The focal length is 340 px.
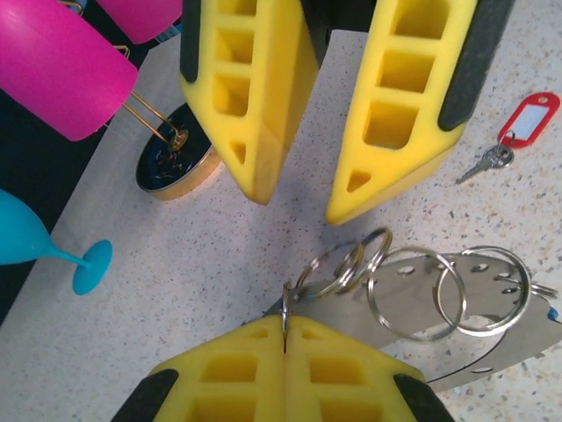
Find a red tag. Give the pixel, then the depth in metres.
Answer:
(525, 123), 0.230 metres

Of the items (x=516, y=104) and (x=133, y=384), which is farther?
(x=133, y=384)

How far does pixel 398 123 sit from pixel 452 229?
0.170 meters

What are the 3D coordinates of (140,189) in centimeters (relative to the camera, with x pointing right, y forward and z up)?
(-19.5, 47.4, 2.9)

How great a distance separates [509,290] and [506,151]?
0.146 metres

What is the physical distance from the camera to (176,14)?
296 mm

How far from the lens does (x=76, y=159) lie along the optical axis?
0.615 meters

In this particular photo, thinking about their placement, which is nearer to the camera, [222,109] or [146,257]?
[222,109]

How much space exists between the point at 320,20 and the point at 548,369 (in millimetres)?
194

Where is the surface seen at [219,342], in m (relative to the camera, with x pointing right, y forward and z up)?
(-0.013, 0.075, -0.029)

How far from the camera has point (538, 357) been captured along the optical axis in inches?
6.77

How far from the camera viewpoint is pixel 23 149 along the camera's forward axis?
0.547 metres

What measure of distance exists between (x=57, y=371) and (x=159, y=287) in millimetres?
158

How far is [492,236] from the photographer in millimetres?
210

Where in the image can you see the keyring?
(355, 262)

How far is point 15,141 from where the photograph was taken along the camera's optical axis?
540mm

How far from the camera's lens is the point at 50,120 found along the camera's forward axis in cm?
25.7

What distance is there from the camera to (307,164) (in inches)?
12.82

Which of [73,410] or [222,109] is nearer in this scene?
[222,109]
